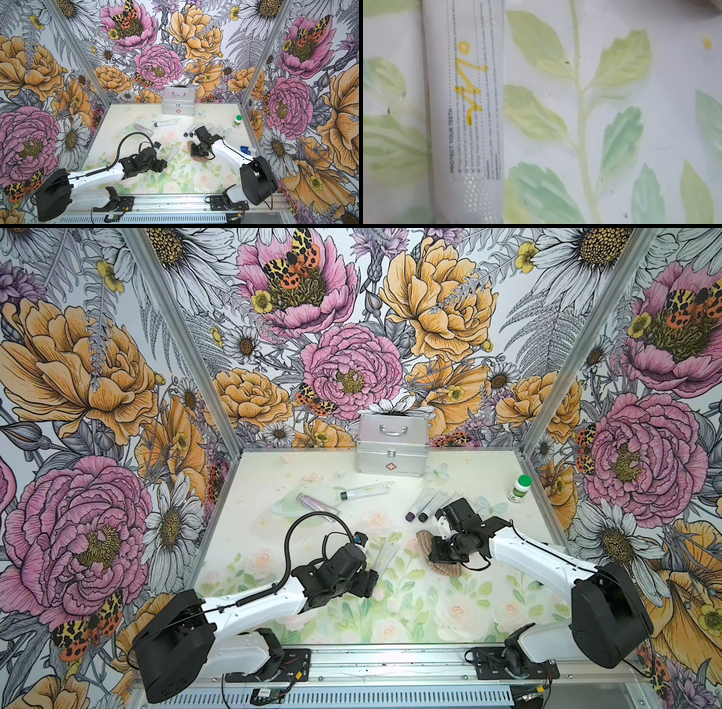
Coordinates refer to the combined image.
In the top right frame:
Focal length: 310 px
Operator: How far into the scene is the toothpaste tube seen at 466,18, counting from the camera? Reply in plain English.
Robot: It's roughly 0.155 m from the lens.
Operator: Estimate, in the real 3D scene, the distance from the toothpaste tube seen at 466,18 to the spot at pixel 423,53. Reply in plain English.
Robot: 0.028 m
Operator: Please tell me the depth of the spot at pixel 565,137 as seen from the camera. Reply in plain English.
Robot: Roughly 0.180 m.
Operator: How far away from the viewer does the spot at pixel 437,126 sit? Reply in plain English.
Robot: It's 0.139 m away.
